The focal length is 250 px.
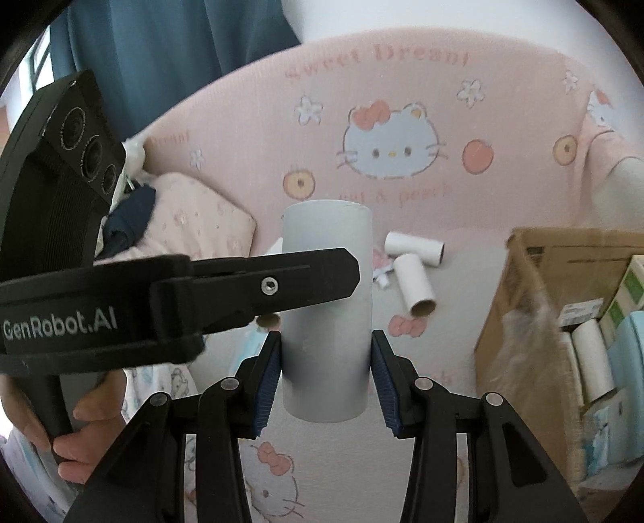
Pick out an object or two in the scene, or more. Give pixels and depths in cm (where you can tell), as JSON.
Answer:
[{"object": "pink pillow", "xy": [189, 225], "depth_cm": 45.4}, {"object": "blue curtain", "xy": [161, 44]}]

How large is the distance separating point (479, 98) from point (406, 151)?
0.179 m

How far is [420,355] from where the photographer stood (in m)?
0.285

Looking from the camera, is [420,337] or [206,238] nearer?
[420,337]

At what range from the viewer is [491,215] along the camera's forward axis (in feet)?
1.225

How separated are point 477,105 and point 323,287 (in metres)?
0.447

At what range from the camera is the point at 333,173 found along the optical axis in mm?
427

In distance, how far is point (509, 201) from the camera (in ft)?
1.143

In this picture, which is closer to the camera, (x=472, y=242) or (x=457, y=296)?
(x=457, y=296)

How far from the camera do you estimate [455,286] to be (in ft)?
1.118

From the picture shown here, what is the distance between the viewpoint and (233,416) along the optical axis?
62 millimetres

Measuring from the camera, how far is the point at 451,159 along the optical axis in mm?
363

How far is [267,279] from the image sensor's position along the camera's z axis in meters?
0.063

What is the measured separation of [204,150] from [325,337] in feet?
1.831

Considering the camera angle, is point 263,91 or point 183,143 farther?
point 183,143

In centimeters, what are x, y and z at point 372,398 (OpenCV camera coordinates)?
(5.8, 15.2, 26.4)

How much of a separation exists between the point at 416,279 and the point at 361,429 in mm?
210

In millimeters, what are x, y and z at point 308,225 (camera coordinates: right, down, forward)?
(-6, -18, 94)
